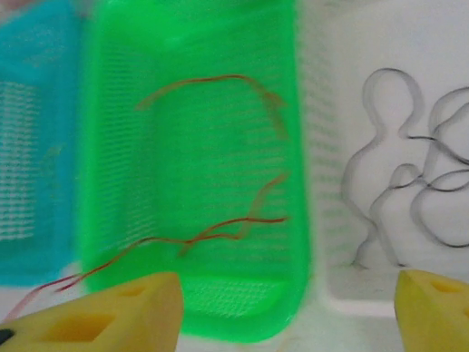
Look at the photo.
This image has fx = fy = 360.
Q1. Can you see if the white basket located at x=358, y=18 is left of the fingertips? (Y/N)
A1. N

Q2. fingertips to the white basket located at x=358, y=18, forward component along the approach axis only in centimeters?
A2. Estimated 32.5 cm.

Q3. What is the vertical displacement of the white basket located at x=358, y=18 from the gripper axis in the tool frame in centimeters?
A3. Should be 3.7 cm up.

